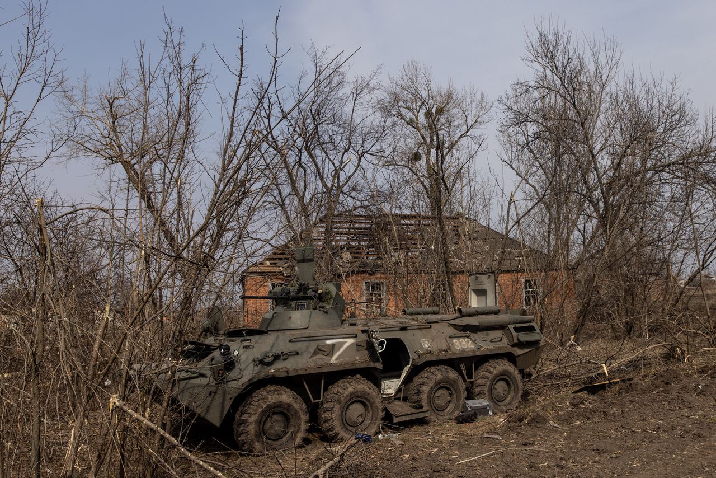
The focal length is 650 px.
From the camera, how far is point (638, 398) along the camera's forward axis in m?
9.95

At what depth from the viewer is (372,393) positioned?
922 cm

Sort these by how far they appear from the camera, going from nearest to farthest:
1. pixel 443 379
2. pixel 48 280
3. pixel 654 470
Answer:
pixel 48 280
pixel 654 470
pixel 443 379

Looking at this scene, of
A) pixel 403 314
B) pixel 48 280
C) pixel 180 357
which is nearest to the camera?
pixel 48 280

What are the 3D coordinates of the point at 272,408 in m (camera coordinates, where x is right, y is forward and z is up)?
(-1.11, 8.38, -2.19)

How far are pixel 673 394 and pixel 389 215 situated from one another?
9763 millimetres

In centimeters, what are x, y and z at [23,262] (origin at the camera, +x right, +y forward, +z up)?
(-253, 488, -18)

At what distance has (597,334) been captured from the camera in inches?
734

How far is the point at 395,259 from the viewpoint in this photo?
55.4 ft

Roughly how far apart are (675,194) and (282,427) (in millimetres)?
13113

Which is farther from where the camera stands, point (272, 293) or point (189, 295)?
point (272, 293)

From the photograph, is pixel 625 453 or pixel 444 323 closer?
pixel 625 453

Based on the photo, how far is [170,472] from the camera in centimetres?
477

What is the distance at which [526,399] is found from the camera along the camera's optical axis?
37.3 feet

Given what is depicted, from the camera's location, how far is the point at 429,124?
65.2 feet

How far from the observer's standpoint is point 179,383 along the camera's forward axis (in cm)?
842

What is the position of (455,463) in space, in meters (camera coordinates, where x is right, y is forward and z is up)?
(1.11, 7.34, -2.54)

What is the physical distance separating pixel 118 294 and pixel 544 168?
52.6 ft

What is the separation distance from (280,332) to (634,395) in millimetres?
5679

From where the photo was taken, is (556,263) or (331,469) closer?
(331,469)

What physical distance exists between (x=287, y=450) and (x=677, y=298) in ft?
35.7

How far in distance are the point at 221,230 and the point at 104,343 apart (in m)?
1.15

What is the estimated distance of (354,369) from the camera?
9.27m
